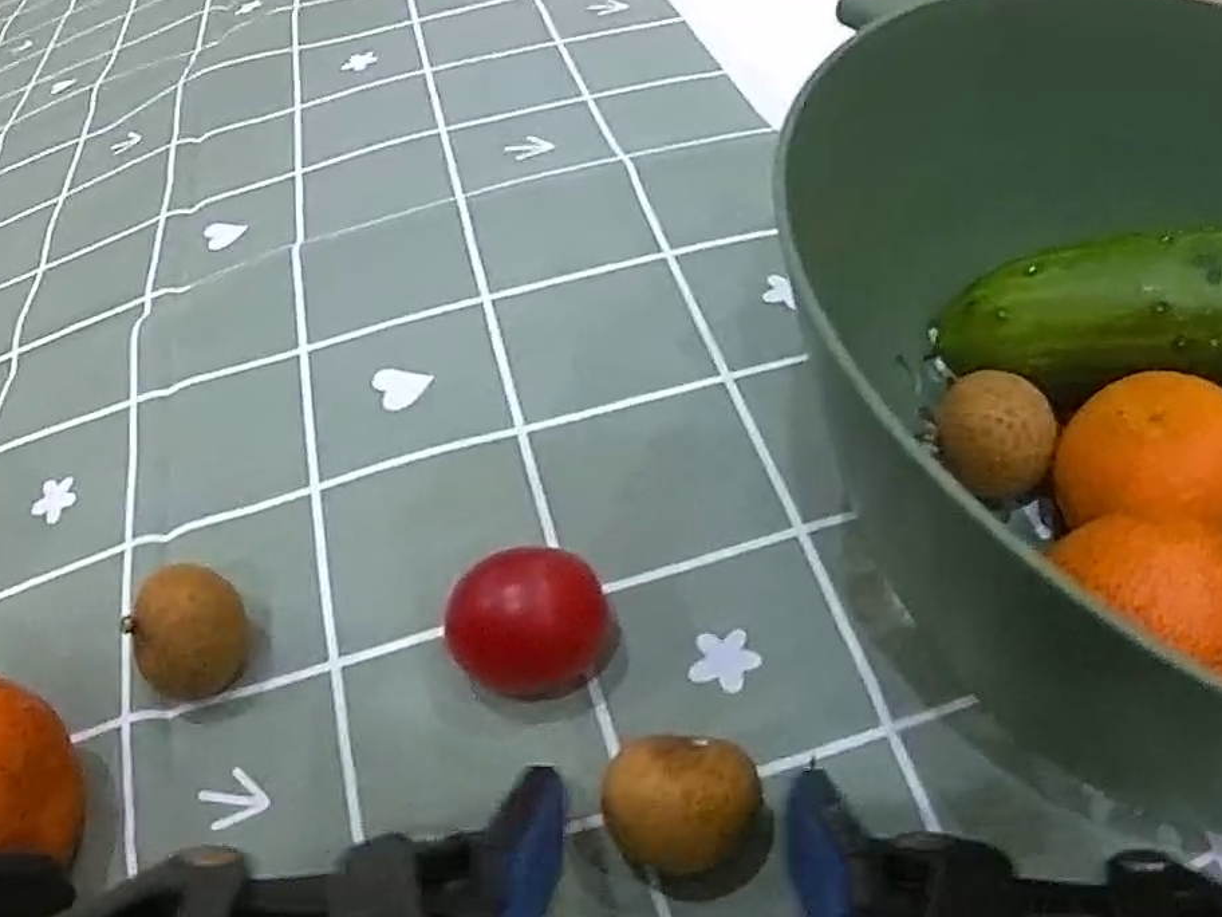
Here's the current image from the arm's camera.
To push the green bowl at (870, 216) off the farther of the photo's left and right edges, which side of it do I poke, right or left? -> right
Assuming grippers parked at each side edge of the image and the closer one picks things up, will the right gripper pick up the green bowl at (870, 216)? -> yes
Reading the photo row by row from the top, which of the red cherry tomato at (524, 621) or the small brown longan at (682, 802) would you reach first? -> the red cherry tomato
